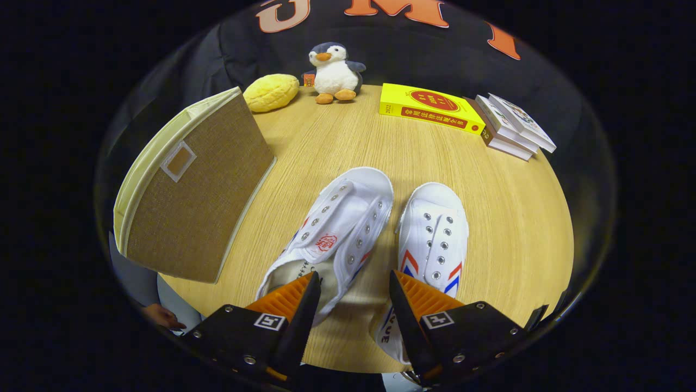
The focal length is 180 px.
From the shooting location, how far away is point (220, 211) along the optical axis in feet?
0.630

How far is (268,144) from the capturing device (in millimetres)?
329

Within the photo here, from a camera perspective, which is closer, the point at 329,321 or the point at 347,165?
the point at 329,321

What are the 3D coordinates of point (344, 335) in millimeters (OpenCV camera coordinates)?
(-11, 180, 156)

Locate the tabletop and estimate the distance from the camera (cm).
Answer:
[506, 217], 22.4 cm

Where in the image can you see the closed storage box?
[195, 191]

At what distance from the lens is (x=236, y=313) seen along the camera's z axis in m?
0.060

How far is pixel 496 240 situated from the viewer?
0.206 metres

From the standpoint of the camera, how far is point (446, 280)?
0.459ft

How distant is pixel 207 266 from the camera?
0.552 feet

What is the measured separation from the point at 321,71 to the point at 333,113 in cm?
15.7

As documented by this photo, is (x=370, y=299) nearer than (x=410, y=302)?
No

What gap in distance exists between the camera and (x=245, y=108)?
17.9 cm

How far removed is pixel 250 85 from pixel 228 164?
357mm

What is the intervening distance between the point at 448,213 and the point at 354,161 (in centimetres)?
17.8

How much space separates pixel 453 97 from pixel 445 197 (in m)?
0.426

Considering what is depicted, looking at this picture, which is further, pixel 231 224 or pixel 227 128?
pixel 231 224

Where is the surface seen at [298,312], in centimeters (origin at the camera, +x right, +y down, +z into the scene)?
(-3.2, 7.3, 8.2)

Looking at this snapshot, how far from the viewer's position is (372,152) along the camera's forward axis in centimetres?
30.1
